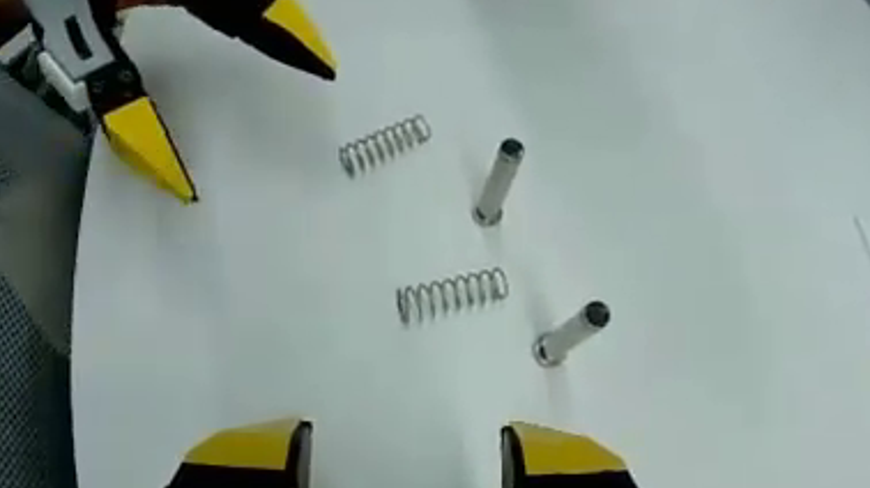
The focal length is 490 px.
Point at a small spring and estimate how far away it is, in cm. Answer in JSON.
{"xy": [472, 288], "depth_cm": 24.0}
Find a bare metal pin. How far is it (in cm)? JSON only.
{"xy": [548, 351], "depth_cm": 21.4}
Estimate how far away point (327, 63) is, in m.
0.227
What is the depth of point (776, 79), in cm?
35.3
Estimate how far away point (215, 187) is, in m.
0.262
